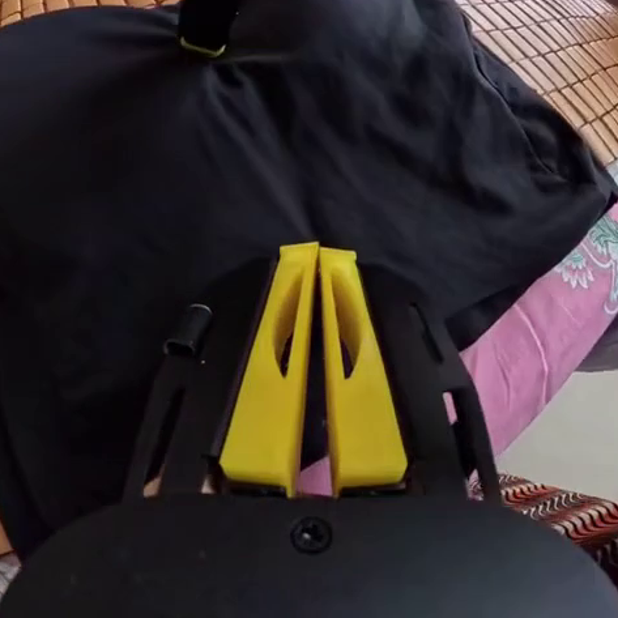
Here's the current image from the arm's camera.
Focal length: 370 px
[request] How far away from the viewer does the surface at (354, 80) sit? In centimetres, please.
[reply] 19.2 centimetres.
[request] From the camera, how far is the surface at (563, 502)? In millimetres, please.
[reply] 438 millimetres.
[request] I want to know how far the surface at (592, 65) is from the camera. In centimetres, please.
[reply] 27.6 centimetres.
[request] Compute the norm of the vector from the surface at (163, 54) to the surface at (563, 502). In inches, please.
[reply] 27.7 inches.
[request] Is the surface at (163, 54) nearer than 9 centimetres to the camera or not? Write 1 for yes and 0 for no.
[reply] 0
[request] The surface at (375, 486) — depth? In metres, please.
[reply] 0.067 metres.
